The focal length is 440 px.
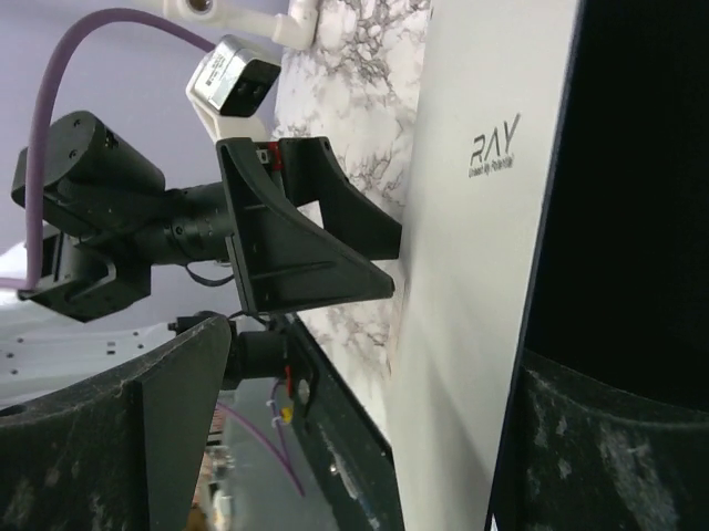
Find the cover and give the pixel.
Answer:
(478, 221)

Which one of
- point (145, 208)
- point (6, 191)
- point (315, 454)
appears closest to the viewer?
point (145, 208)

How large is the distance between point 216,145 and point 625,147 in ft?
0.652

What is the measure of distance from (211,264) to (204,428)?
0.722 metres

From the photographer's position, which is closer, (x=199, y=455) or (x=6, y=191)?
(x=199, y=455)

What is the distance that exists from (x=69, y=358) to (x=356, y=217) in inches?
13.86

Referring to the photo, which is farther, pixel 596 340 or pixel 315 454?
pixel 315 454

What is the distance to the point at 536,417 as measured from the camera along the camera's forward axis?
83 mm

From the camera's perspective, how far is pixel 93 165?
24.9cm

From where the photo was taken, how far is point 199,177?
741mm

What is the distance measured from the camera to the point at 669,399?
172 millimetres

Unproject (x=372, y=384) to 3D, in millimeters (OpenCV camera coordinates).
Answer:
(13, 105, 392)

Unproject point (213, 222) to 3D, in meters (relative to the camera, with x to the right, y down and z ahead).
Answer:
(-0.098, -0.031, 0.294)

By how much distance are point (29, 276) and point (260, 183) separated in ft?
0.657

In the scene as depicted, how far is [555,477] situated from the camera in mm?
75

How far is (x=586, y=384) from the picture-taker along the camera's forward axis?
8.5 cm

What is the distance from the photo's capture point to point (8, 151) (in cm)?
62.1

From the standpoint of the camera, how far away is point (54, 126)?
26.3 cm
